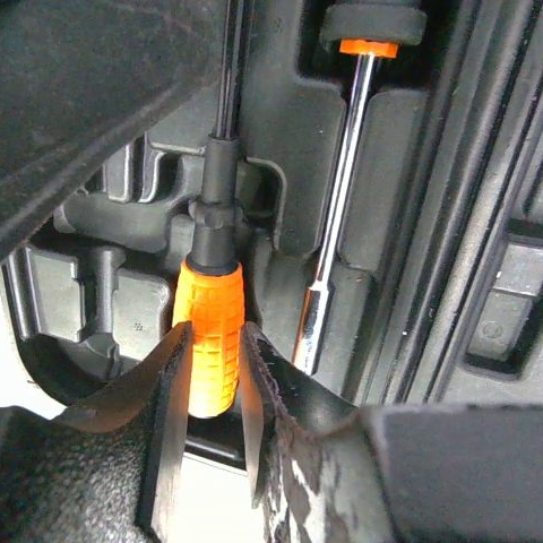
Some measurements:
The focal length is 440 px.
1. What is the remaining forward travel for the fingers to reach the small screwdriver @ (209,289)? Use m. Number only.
0.007
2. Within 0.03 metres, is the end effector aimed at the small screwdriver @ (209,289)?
Yep.
